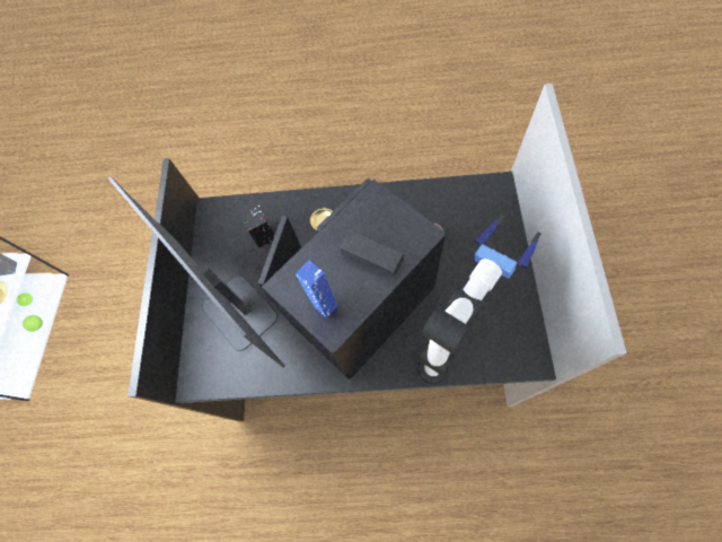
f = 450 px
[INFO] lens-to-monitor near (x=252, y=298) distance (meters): 1.48
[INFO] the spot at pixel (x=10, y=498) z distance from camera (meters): 1.95
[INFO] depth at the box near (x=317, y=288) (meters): 0.90
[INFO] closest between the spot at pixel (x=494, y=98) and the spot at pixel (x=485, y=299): spot at pixel (x=485, y=299)
